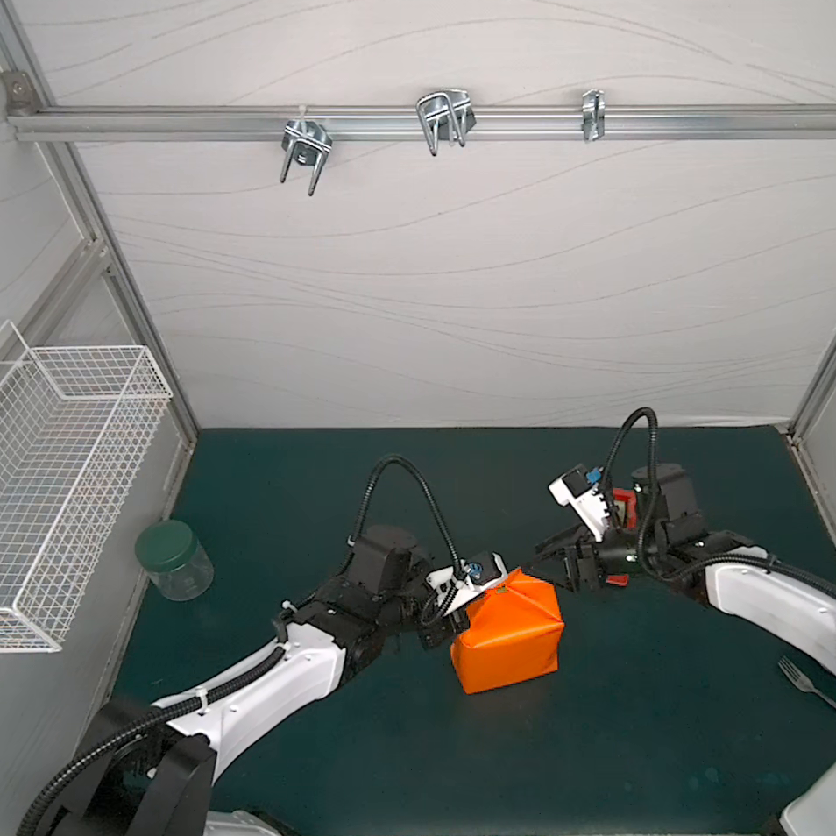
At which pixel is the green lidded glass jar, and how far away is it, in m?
(181, 568), 0.940 m
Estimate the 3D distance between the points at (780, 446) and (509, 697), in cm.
74.9
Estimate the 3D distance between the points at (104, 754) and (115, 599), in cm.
70.9
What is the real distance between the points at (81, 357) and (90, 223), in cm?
27.1
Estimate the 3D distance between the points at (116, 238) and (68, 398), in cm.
29.6
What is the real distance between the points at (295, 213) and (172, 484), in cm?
56.8
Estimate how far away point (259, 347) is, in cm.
112.0
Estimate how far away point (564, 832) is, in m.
0.80
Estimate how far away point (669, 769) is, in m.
0.85
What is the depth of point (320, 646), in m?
0.60
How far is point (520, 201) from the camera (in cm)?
92.3
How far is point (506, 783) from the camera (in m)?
0.83
